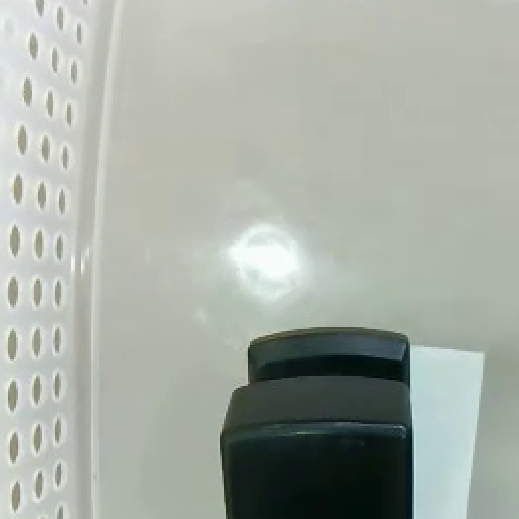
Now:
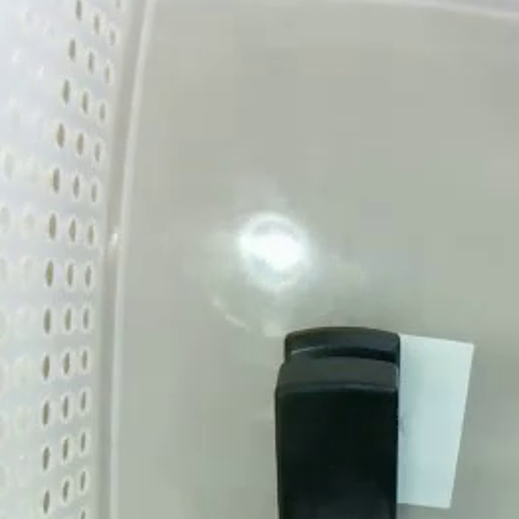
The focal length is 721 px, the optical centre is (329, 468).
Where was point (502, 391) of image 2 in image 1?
[517, 404]
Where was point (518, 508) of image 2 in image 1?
out of view
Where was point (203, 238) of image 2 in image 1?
[183, 248]
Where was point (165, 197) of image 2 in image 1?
[140, 204]
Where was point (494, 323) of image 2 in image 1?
[506, 331]
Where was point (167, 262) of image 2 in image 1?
[145, 275]
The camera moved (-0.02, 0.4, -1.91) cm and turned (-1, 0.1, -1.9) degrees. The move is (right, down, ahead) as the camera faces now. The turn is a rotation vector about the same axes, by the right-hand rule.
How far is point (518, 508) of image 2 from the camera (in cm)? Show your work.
Match in image 1: out of view, so can't triangulate
Depth by eye ≈ 21.4 cm
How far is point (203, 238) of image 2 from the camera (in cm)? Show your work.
Match in image 1: (183, 248)
Lens distortion: too large to triangulate
Depth by eye ≈ 20.0 cm
